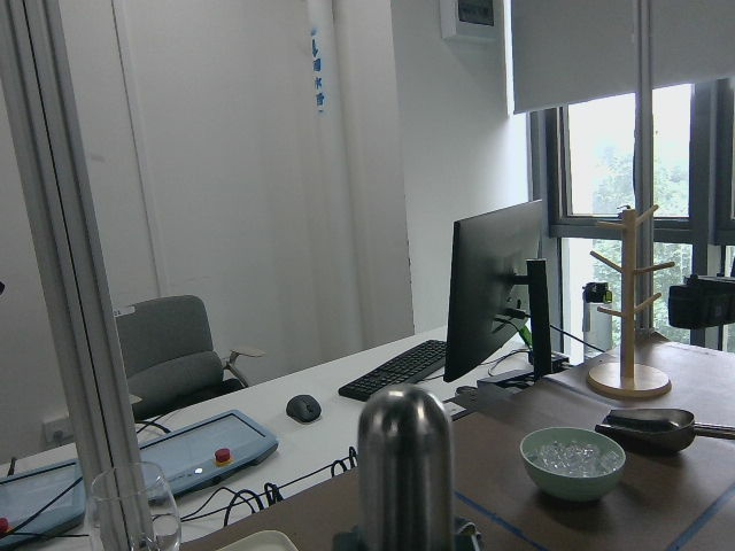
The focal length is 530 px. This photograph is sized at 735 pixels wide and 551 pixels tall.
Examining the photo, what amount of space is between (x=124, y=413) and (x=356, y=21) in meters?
2.31

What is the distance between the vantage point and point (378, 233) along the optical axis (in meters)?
2.62

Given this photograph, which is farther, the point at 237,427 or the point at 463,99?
the point at 463,99

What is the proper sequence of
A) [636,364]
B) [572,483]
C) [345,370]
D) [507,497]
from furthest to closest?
1. [345,370]
2. [636,364]
3. [507,497]
4. [572,483]

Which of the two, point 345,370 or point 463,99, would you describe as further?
point 463,99

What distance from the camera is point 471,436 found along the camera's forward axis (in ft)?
2.96

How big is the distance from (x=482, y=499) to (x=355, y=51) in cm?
226.2

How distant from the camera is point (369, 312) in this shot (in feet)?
9.15

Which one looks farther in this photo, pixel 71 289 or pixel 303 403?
pixel 303 403

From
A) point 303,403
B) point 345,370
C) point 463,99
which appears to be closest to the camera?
point 303,403

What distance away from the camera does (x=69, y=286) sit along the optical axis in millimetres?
562

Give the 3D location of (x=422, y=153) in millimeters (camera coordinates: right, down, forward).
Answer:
(251, -585, 2488)

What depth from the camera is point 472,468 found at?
0.81 meters

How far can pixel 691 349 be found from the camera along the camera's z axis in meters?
1.21

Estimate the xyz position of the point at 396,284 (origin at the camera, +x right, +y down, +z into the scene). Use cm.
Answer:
(13.9, 2.6, 258.8)

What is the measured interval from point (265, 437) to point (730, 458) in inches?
32.52

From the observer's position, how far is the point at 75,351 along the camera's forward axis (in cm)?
57.3

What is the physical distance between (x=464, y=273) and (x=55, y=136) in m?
0.71

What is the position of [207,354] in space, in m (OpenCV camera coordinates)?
(-0.683, 0.321, 2.272)

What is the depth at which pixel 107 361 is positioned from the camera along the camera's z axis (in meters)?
0.59

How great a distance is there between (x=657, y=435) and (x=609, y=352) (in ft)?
1.50

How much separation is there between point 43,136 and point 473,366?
34.13 inches

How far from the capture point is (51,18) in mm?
530
